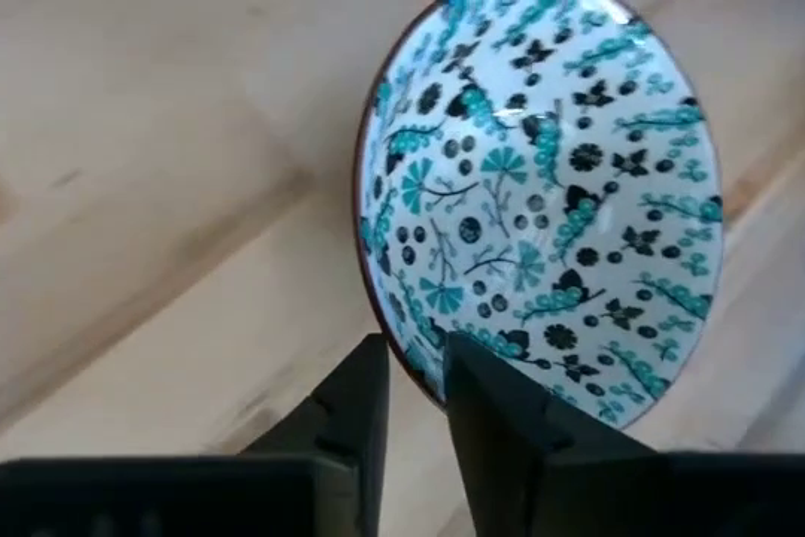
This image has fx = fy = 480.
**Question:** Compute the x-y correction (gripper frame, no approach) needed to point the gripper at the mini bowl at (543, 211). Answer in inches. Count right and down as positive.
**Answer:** [1.6, -0.8]

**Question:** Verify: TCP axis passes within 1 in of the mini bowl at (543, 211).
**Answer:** no

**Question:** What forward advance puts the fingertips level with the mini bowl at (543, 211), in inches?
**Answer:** 1.8

